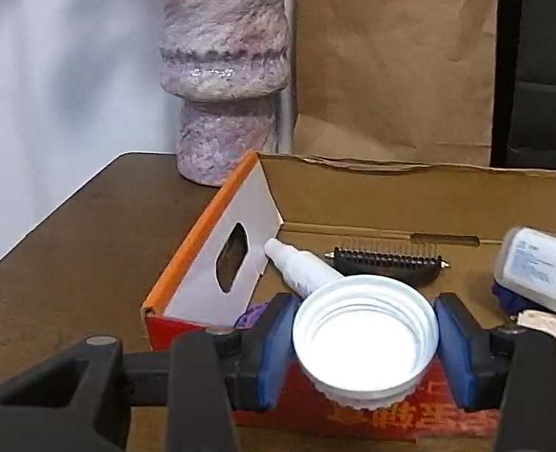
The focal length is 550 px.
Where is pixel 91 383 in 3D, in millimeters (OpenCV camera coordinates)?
(-32, 27, 86)

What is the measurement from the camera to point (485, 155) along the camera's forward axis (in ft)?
1.696

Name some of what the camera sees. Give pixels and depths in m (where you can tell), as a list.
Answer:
- white screw lid (366, 337): 0.133 m
- small white bottle (298, 262): 0.373 m
- red cardboard box (386, 417)
- black hairbrush (390, 259): 0.394 m
- brown table (63, 270): 0.416 m
- brown paper bag (397, 42): 0.500 m

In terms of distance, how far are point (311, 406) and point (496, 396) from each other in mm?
171

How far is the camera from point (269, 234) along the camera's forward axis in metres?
0.436

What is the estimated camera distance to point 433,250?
431 millimetres

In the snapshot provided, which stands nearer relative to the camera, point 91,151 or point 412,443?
point 412,443

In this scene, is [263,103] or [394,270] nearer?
[394,270]

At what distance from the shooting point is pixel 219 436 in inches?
2.80

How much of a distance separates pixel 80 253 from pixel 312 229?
198 mm

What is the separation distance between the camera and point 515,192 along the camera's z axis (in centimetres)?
41.5

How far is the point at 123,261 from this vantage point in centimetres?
43.1

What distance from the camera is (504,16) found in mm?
481

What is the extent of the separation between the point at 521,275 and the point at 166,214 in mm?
321

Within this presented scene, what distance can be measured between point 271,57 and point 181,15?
9.6 centimetres

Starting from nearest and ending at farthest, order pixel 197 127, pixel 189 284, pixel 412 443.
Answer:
pixel 412 443, pixel 189 284, pixel 197 127

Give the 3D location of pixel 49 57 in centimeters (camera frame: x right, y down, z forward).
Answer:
(-30.9, -21.1, 65.6)

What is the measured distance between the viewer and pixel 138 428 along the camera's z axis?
0.274 meters
